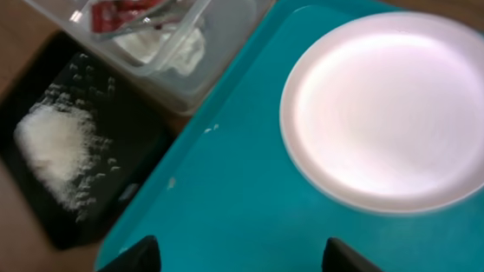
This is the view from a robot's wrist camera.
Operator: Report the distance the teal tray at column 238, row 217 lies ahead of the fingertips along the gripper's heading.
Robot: 0.158 meters
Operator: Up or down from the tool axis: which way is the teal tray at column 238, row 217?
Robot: Down
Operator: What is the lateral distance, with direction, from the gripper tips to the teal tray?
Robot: Left by 0.003 meters
